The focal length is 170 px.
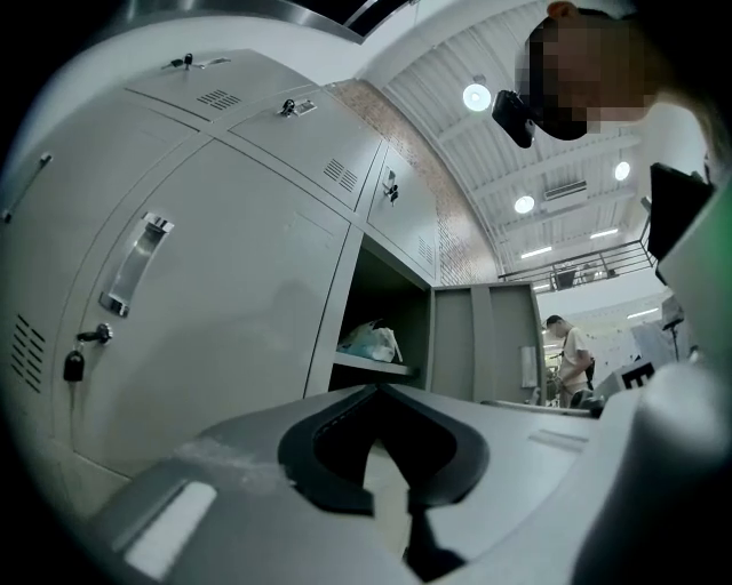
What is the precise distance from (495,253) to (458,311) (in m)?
5.527

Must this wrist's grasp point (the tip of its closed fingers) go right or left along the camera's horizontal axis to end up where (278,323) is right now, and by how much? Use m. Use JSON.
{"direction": "left", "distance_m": 0.110}

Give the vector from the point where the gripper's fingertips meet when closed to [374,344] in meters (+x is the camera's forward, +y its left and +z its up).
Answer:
(0.232, -0.003, -0.047)

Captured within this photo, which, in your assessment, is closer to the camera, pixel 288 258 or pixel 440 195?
pixel 288 258

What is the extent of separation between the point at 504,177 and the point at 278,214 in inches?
199.27

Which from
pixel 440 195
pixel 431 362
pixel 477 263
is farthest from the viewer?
pixel 477 263

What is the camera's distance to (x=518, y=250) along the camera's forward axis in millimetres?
4228

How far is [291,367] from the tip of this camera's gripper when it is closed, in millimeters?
121

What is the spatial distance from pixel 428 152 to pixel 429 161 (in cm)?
41.8

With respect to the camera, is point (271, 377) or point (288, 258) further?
point (288, 258)

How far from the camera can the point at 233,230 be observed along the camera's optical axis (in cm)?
16.1

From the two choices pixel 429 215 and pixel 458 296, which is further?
pixel 429 215

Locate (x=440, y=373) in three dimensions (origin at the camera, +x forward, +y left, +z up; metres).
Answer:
(0.345, -0.158, -0.172)

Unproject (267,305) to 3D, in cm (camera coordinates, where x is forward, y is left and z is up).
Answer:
(17.5, 11.3, -1.2)

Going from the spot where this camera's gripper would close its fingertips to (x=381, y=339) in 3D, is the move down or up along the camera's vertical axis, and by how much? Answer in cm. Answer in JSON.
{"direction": "down", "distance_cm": 3.7}

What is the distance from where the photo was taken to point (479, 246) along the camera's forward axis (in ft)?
9.653

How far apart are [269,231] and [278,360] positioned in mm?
155

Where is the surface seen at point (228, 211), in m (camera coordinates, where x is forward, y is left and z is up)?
(0.158, 0.165, 0.098)

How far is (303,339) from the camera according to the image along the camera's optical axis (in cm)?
19.6

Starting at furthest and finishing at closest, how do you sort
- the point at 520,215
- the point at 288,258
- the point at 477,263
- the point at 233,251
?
the point at 520,215 → the point at 477,263 → the point at 288,258 → the point at 233,251

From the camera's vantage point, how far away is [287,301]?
0.192 m

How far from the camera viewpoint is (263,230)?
0.185m

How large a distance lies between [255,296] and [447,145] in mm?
4464

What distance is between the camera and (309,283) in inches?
8.48

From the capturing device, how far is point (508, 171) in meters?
2.851

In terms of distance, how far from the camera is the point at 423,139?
2.497m

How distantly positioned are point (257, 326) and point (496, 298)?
1.519ft
